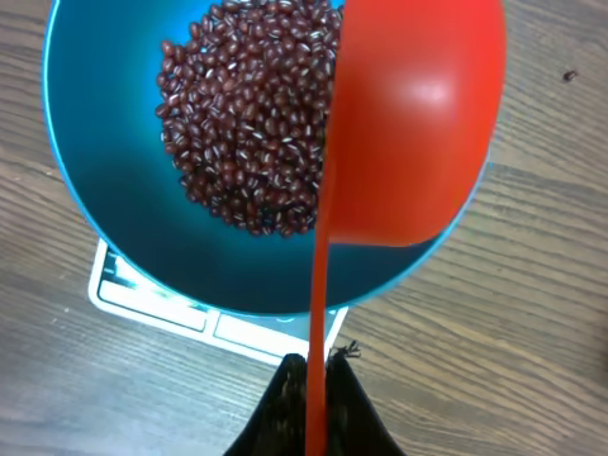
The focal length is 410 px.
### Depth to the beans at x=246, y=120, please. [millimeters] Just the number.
195

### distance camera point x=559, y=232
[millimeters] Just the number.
264

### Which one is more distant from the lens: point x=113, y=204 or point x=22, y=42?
point x=22, y=42

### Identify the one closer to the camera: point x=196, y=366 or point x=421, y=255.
point x=421, y=255

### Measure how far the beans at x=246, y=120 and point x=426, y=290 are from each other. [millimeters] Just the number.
161

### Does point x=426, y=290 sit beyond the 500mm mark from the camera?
no

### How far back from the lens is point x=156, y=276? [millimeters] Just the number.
163

